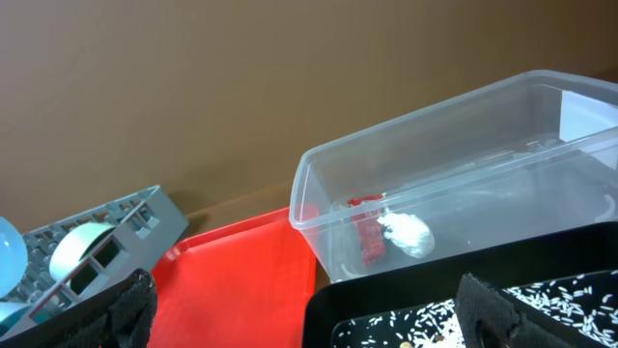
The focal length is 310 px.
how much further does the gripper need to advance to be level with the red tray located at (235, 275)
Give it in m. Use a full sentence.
The forward distance from the fingertips along the gripper's pointing direction to the red tray located at (235, 275) is 0.264 m.
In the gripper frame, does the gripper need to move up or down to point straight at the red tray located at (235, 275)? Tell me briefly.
Go down.
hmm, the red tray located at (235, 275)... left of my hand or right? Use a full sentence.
The lateral correction needed for the red tray located at (235, 275) is to the left.
